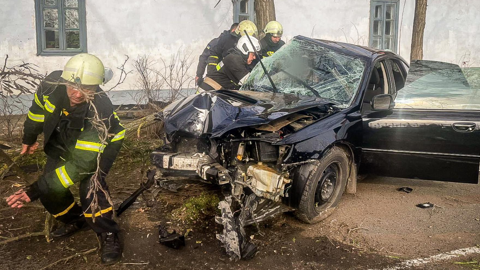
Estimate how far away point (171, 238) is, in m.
3.434
